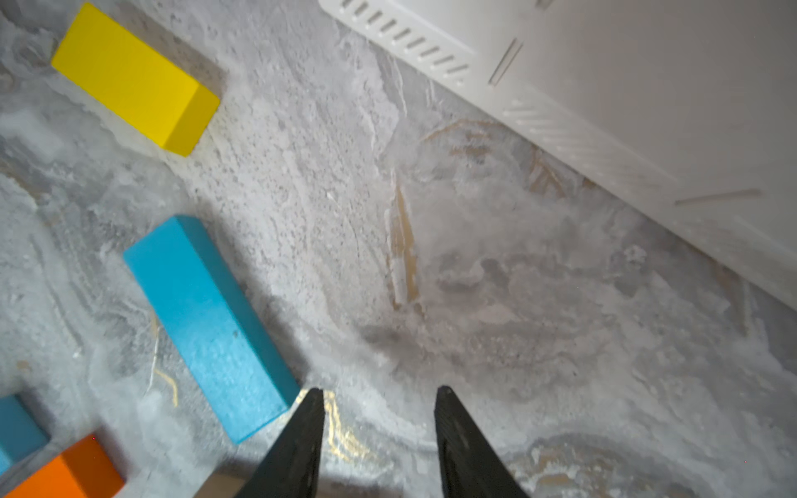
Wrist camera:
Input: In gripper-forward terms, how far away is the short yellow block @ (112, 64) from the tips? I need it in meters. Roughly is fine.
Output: Around 0.07 meters forward.
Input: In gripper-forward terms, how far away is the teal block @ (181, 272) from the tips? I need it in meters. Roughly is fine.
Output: Around 0.04 meters forward.
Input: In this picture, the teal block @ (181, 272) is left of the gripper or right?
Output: Left!
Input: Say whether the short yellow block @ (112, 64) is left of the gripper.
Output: Yes.
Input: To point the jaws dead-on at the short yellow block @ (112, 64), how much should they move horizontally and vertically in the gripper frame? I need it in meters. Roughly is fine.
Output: Move the gripper 0.11 meters left and 0.10 meters up.
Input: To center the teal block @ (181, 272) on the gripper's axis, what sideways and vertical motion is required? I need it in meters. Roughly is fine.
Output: Aligning the claw with the teal block @ (181, 272) in the gripper frame takes 0.08 meters left and 0.03 meters up.
